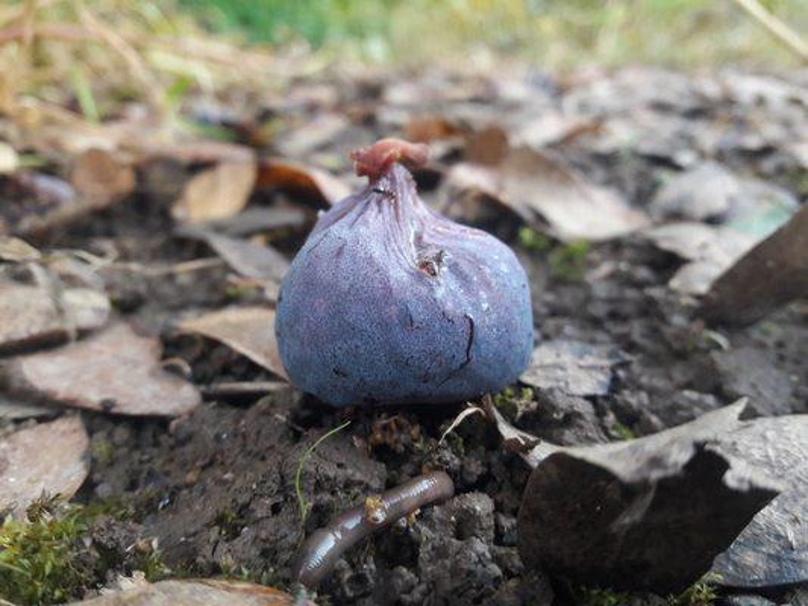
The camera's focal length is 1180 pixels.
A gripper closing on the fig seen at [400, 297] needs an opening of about 0.04 meters.
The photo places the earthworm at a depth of 0.20 meters.
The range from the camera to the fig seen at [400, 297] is 0.21 meters.
